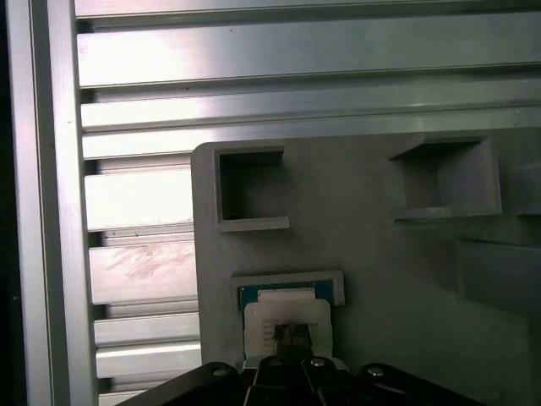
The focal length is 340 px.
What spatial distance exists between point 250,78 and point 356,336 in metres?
0.15

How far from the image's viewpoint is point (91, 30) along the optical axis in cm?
18.9

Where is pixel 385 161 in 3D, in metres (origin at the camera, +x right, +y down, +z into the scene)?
(0.063, -0.025, 0.183)

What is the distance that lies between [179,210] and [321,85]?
0.11 meters

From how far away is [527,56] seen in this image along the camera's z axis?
195 millimetres

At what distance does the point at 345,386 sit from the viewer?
0.333 feet

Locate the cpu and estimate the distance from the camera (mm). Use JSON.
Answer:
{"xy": [283, 310], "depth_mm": 163}

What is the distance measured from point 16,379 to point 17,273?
58 mm

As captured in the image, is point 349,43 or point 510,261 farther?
point 349,43

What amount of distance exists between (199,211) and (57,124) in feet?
0.30

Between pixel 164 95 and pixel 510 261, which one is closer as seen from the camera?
pixel 510 261

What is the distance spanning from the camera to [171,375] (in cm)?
18.2

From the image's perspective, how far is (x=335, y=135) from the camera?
190mm

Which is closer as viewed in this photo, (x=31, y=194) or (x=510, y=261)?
(x=510, y=261)

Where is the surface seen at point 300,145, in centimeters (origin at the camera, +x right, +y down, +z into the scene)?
(1.7, -3.4, 18.3)

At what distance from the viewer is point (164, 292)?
18.4 cm

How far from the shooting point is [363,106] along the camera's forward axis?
7.54 inches

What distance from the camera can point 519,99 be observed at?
7.68 inches
